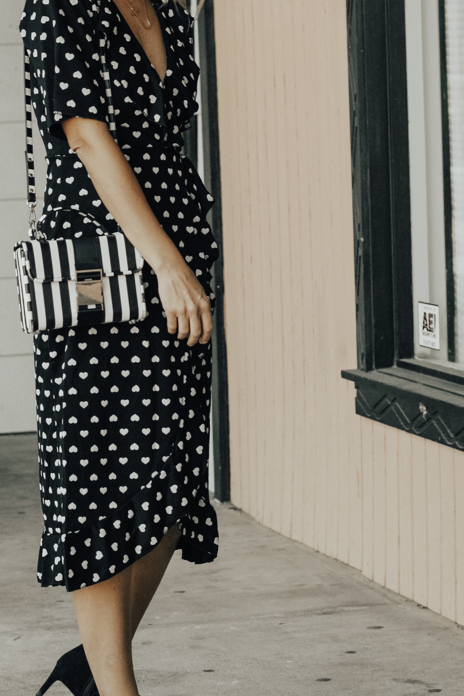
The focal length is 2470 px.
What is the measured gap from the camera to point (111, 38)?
3.73m

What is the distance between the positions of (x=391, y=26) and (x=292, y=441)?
1.43 m

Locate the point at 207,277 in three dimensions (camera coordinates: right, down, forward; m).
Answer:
(-0.04, -0.11, 3.92)

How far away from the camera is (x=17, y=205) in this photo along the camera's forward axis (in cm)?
1008

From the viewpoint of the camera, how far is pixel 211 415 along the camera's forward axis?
6.67 metres

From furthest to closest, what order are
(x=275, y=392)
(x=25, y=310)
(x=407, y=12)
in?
(x=275, y=392) > (x=407, y=12) > (x=25, y=310)

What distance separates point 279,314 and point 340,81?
0.99m

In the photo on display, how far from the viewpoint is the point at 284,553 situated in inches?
257

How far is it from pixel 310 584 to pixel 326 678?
119 cm

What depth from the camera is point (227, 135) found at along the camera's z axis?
24.4 feet

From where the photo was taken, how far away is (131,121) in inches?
148

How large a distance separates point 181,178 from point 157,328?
30 cm

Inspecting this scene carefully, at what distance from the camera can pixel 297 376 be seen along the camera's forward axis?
671 cm

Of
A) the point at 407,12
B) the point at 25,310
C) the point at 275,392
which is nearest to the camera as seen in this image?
the point at 25,310

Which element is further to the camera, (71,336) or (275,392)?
(275,392)

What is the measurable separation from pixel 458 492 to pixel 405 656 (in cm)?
44

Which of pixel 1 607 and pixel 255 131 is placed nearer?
pixel 1 607

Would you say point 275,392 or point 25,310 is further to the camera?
point 275,392

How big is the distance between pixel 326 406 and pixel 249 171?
40.1 inches

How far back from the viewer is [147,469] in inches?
148

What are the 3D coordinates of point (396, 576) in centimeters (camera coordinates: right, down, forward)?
(38, 54, 581)

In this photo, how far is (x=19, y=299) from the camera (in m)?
3.72

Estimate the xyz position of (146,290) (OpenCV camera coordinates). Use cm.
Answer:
(-13, -9, 369)
